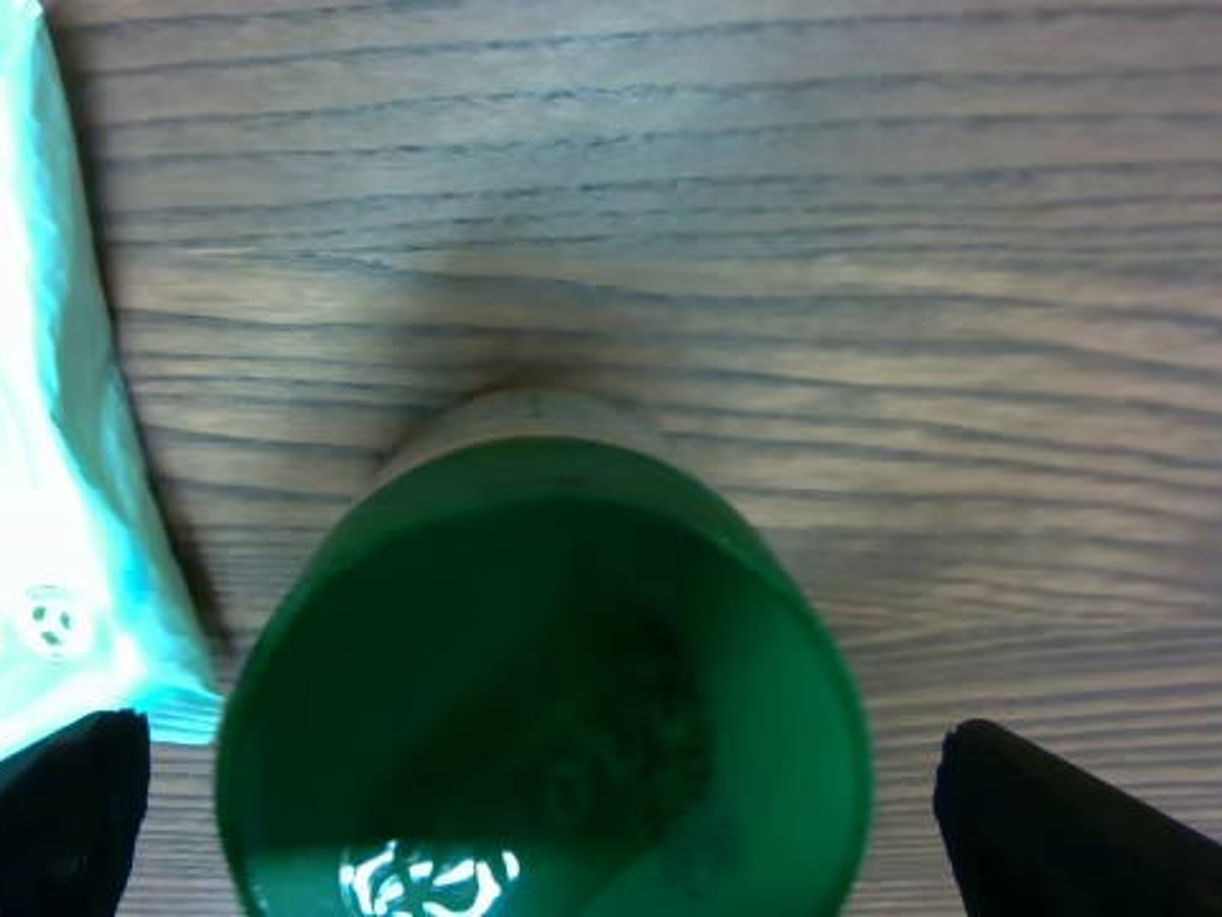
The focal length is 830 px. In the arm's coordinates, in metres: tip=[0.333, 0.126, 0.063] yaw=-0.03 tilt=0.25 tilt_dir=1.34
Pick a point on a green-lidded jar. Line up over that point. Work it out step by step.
Green-lidded jar: at (518, 627)
Where the gripper would land: (545, 758)
Offset right in the image ≈ -0.004 m
Offset up in the image ≈ 0.022 m
Image right, in the arm's axes = (cos(yaw), sin(yaw)) = (cos(-0.03), sin(-0.03)) = (1.000, -0.030)
Image up, in the arm's axes = (-sin(yaw), cos(yaw)) = (0.030, 1.000)
Move = offset right * image right + offset up * image up = -0.004 * (1.000, -0.030) + 0.022 * (0.030, 1.000) = (-0.003, 0.022) m
Goal = tip + move = (0.333, 0.126) + (-0.003, 0.022) = (0.330, 0.148) m
Distance to move = sqrt((-0.003)^2 + 0.022^2) = 0.022 m
Already lined up (within 0.02 m)? 0.022 >= 0.02, so no
